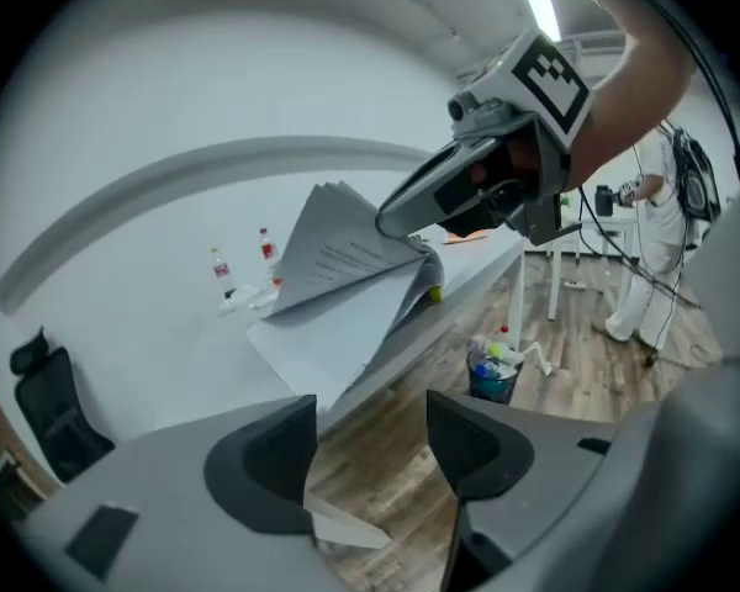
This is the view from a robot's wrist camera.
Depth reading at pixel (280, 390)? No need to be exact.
14 centimeters

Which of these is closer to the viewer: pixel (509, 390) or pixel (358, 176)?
pixel (509, 390)

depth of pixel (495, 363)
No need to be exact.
66 centimeters

